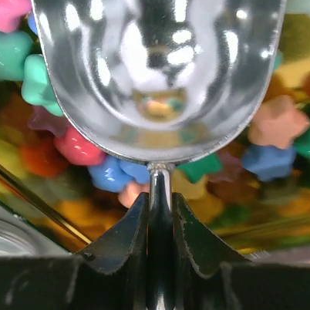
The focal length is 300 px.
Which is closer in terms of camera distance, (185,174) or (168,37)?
(168,37)

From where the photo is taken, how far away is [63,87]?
0.099 metres

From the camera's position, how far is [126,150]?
11.1 centimetres

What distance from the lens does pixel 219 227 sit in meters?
0.159

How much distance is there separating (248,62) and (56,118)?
80 millimetres

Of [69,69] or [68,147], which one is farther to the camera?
[68,147]

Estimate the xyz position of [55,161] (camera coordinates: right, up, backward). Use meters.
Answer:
(-0.045, -0.003, -0.141)

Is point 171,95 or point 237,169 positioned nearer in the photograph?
point 171,95

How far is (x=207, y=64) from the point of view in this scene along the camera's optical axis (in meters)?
0.098

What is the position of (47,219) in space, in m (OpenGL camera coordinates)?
(-0.045, -0.027, -0.128)

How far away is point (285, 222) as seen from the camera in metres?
0.148

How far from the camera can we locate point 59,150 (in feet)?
0.464

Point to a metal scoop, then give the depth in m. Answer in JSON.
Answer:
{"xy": [159, 47], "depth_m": 0.095}

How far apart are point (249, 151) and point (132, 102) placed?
0.208ft

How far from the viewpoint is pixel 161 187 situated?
11.3 cm

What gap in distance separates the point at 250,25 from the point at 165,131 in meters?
0.044

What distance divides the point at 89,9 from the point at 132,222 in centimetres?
6.8

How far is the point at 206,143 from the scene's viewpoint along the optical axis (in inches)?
4.30
